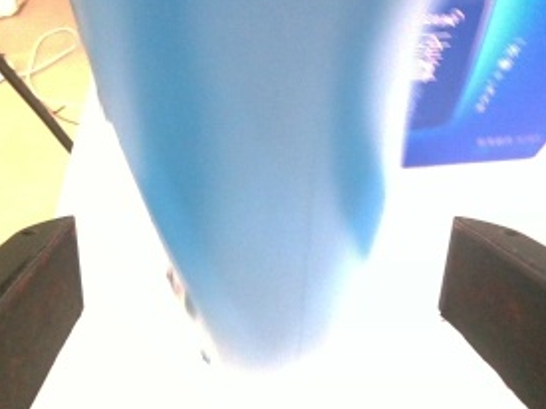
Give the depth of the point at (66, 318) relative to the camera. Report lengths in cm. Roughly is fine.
About 9 centimeters from the camera.
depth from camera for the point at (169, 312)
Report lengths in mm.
The depth is 280 millimeters.
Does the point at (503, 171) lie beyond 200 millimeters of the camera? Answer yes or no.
yes
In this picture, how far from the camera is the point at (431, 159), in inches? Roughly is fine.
Around 14 inches.
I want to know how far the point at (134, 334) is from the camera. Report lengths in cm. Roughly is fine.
27 centimeters or so.
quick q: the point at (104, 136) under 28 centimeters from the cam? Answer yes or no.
no
